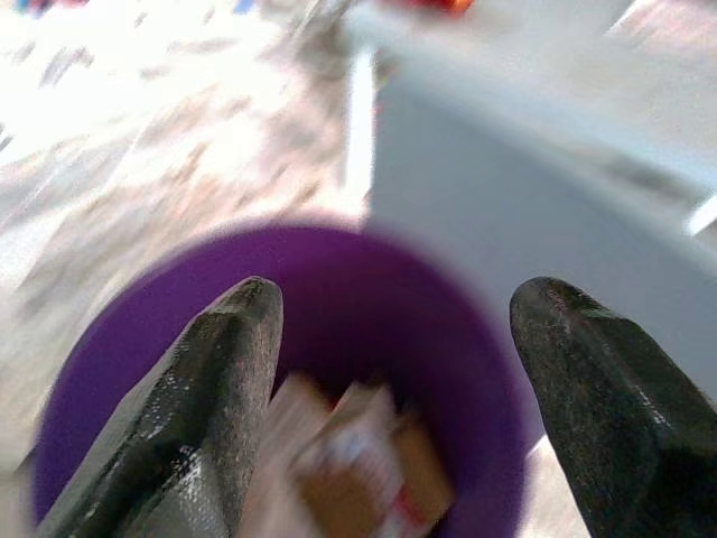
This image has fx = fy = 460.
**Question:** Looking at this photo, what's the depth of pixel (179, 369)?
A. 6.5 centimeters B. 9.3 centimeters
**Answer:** A. 6.5 centimeters

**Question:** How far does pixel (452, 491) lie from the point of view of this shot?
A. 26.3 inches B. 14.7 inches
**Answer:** B. 14.7 inches

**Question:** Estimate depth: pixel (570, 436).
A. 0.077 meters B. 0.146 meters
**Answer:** A. 0.077 meters

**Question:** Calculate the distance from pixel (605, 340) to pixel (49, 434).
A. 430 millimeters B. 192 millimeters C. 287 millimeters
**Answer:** C. 287 millimeters

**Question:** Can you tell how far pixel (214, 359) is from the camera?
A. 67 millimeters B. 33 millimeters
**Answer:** A. 67 millimeters

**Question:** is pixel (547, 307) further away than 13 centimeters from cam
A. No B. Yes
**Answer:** A. No

